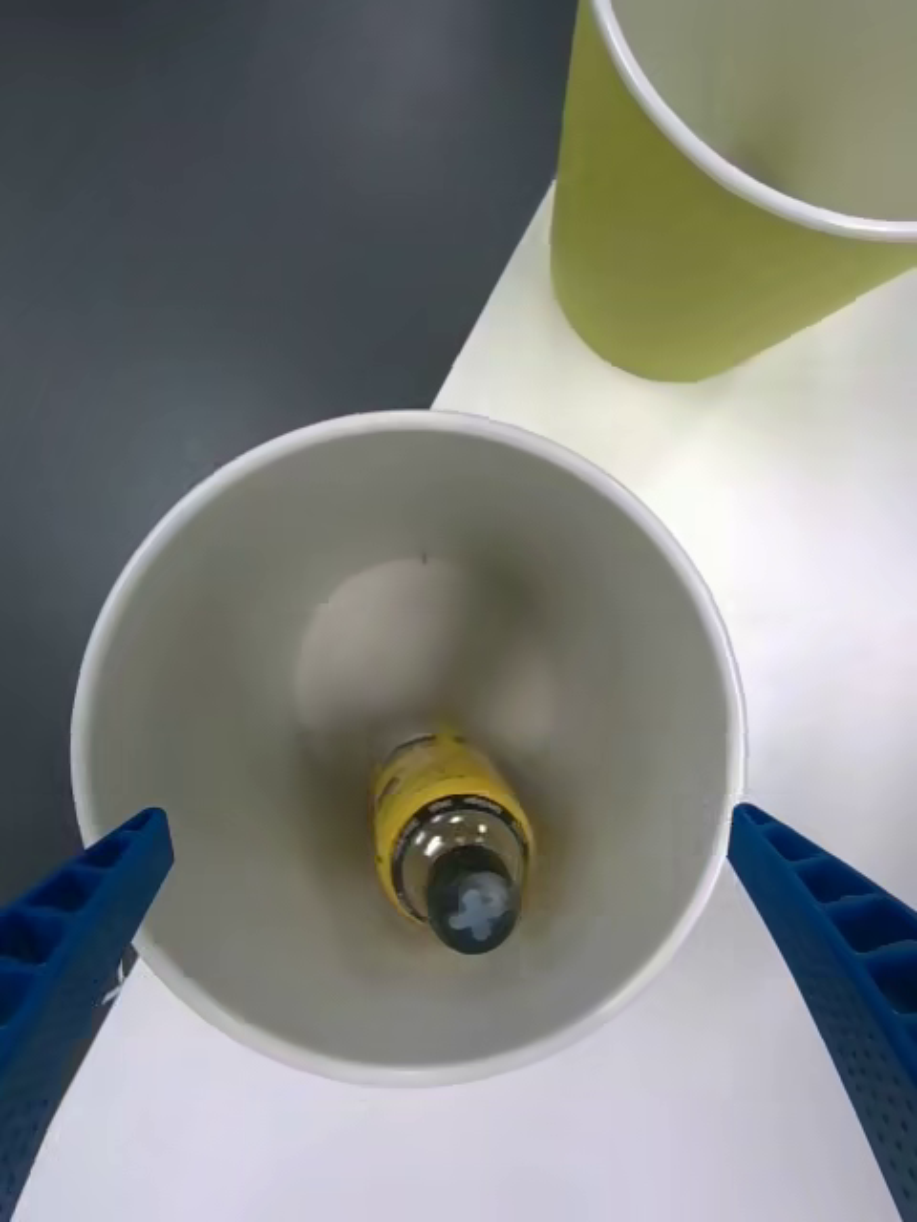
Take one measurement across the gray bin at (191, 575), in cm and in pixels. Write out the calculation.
Actual span ≈ 20.6 cm
Edges: (263, 445), (558, 1045)
Span in pixels = sqrt((558 - 263)^2 + (1045 - 445)^2) = 669 px
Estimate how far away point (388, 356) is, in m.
0.462
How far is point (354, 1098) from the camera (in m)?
0.449
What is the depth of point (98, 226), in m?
0.461
